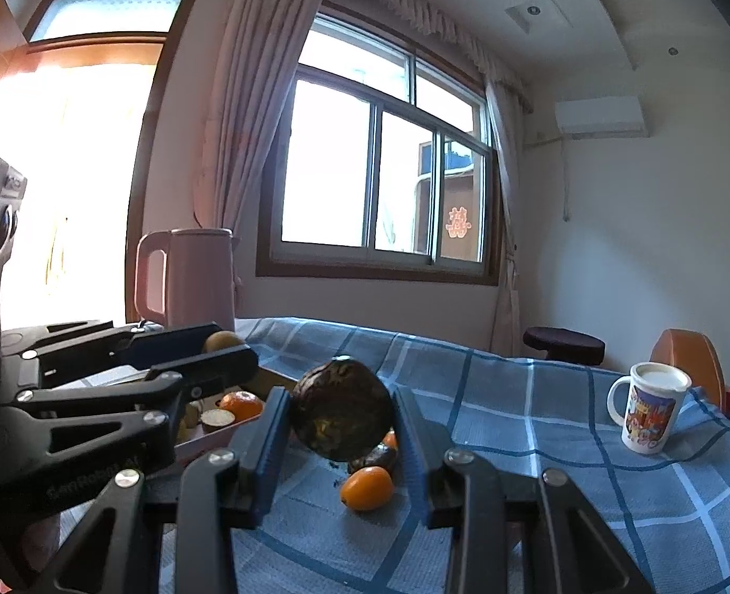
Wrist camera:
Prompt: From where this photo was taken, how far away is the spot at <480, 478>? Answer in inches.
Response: About 2.6 inches

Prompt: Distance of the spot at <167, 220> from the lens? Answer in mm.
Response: About 1043 millimeters

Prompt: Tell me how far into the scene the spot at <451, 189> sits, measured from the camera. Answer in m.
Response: About 2.178 meters

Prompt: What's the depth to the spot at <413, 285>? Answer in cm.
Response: About 187.0 centimeters

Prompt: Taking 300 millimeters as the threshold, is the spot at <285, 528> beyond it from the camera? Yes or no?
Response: No

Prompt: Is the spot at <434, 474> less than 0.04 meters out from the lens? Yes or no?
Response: No

